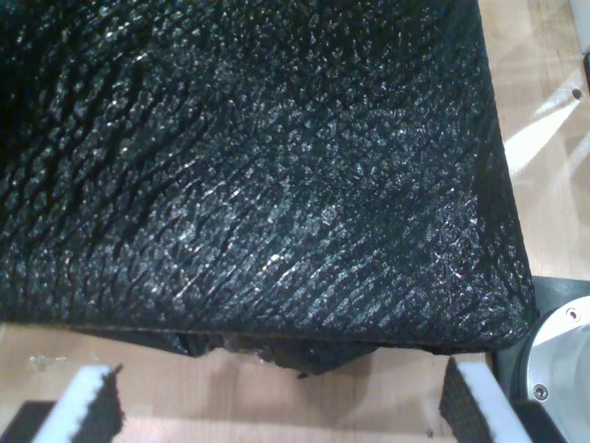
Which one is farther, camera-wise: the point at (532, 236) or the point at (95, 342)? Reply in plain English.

In terms of distance to the camera, between the point at (532, 236) and the point at (95, 342) the larger belongs to the point at (532, 236).

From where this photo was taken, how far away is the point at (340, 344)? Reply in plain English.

The point at (340, 344) has a depth from the camera of 28.2 cm.

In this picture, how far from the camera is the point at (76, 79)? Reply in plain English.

The distance between the lens and the point at (76, 79) is 27.5 cm.

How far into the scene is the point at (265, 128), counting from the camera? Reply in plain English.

Along the camera's viewing axis, the point at (265, 128) is 27.4 cm out.

